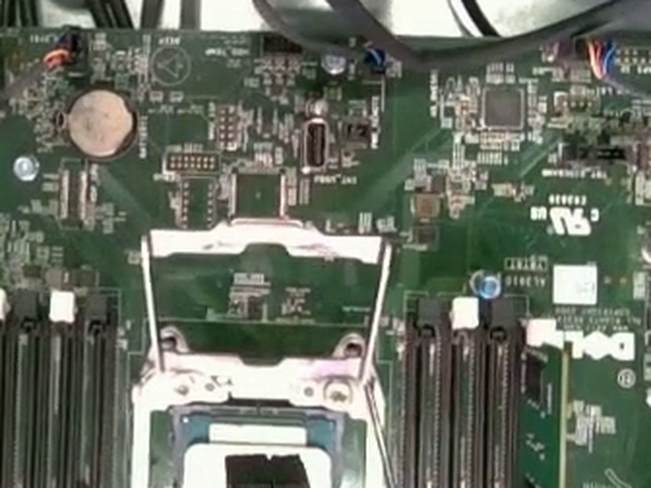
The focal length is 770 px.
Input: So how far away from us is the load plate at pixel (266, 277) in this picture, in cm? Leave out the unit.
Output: 23.6
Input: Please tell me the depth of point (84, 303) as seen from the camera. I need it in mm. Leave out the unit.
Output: 226
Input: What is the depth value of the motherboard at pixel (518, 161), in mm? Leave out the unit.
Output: 242
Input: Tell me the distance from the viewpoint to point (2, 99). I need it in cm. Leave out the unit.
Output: 21.2
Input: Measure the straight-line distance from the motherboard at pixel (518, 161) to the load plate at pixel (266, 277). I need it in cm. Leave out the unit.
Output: 8.4
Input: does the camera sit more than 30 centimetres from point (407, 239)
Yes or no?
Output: No.
